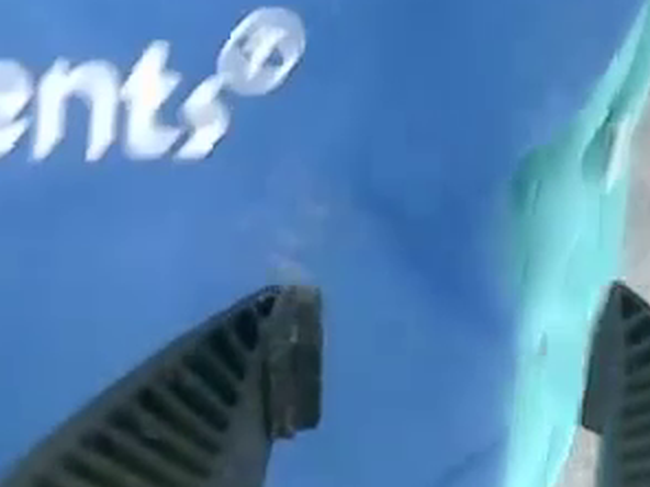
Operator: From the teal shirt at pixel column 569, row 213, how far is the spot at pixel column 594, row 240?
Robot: roughly 1.5 centimeters
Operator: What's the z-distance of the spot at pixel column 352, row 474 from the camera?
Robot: roughly 18.4 centimeters
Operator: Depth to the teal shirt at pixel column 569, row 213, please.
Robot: roughly 17.7 centimeters
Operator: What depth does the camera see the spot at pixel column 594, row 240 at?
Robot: roughly 18.9 centimeters
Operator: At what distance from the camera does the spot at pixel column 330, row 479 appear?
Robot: roughly 18.5 centimeters
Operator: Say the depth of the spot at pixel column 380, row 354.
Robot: roughly 17.8 centimeters
